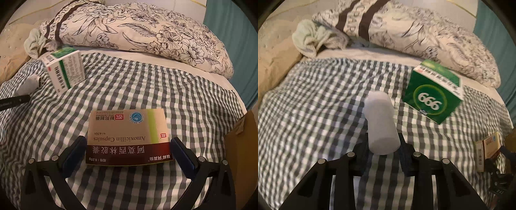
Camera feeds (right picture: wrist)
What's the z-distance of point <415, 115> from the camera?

174 millimetres

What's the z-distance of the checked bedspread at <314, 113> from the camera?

158 millimetres

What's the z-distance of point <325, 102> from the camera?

176 millimetres

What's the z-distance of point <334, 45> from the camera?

347 millimetres

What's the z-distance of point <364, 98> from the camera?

183 millimetres

